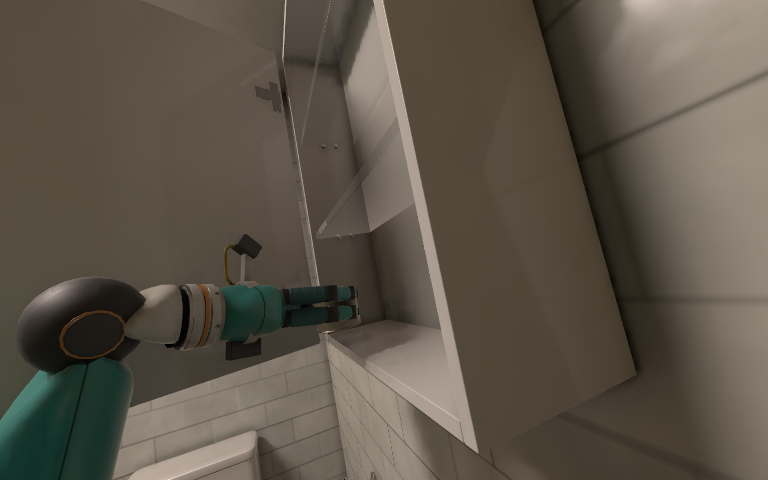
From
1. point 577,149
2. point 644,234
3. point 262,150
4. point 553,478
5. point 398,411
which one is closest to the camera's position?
point 644,234

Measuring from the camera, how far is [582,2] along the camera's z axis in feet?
0.643

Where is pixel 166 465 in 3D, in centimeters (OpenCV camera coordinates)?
(-79.3, 82.3, 107.7)

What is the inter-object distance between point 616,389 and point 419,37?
0.270 meters

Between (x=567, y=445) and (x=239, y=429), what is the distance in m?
1.394

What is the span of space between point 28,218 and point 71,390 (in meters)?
0.243

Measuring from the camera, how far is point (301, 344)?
48.6cm

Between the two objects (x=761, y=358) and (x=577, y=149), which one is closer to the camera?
(x=761, y=358)

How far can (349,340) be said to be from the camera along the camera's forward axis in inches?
16.84

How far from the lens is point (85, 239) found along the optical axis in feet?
1.121

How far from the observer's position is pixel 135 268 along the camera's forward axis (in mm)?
366

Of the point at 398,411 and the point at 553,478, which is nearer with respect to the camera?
the point at 553,478

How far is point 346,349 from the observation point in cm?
39.1

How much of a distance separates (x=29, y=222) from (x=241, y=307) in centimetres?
26.0

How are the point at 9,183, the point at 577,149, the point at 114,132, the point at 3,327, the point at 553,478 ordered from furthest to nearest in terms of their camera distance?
the point at 114,132
the point at 9,183
the point at 3,327
the point at 553,478
the point at 577,149

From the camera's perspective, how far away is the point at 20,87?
1.092ft

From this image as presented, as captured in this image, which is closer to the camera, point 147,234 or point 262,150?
point 147,234

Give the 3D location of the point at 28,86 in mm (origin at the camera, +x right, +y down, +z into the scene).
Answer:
(-406, -175, 337)

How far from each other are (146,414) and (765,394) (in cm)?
160.6

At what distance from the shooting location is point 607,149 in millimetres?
194

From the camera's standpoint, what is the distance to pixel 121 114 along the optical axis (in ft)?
1.280

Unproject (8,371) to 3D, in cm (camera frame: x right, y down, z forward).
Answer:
(-36.4, 12.7, 28.6)

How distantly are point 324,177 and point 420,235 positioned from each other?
262 mm
